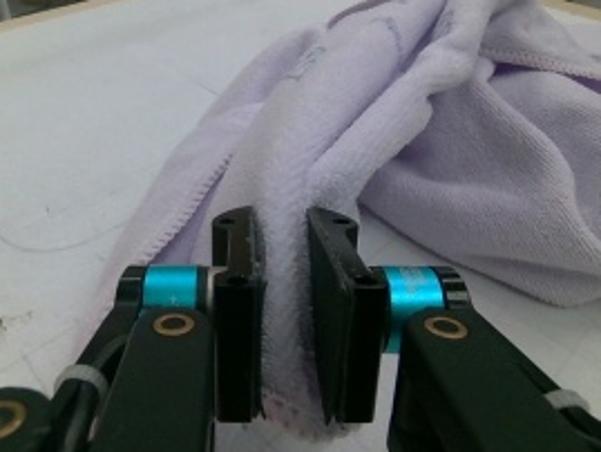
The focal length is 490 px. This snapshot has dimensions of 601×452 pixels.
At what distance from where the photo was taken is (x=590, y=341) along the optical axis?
0.591 ft

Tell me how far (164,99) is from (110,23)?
125 mm

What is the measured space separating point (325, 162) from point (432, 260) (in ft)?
0.306

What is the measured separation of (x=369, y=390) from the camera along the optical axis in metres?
0.081

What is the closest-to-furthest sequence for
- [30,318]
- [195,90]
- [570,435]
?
[570,435]
[30,318]
[195,90]

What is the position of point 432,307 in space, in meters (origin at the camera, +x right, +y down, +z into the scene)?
(0.020, 0.013, 0.078)

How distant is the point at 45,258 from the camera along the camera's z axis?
17.2cm

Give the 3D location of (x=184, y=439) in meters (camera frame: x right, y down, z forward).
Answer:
(-0.012, 0.023, 0.050)

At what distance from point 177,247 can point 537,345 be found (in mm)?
126

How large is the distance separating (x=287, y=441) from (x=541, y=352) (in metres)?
0.093

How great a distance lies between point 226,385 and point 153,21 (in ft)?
1.121

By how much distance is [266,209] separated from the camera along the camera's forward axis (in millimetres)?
108

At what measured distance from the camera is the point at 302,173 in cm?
11.9

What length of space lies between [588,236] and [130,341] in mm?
155

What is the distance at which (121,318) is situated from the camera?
2.92 inches

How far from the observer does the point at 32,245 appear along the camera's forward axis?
176 mm

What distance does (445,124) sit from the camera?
177 millimetres

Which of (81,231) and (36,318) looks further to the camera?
(81,231)

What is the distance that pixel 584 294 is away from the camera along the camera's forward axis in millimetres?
185

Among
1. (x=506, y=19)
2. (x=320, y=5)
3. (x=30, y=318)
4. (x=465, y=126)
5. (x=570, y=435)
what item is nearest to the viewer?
(x=570, y=435)

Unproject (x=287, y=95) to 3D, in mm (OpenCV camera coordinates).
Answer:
(-4, -37, 139)

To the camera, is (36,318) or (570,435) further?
(36,318)

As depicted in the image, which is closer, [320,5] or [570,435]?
[570,435]
